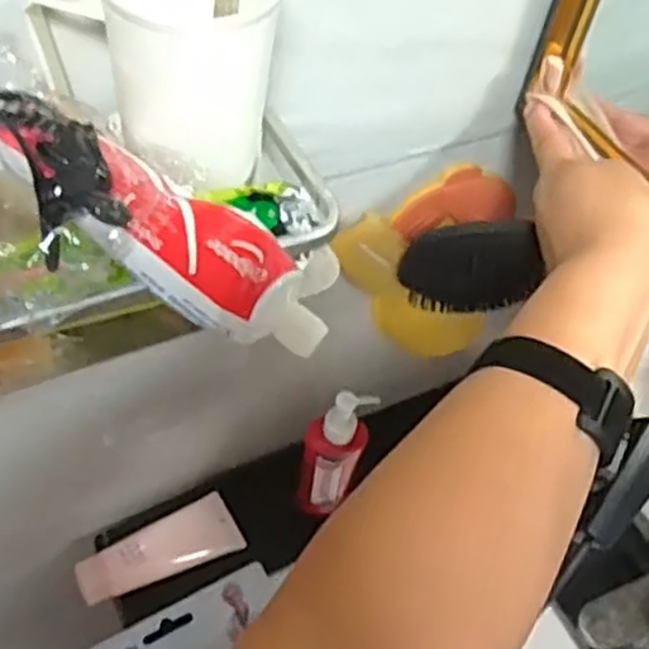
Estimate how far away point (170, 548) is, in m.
0.72
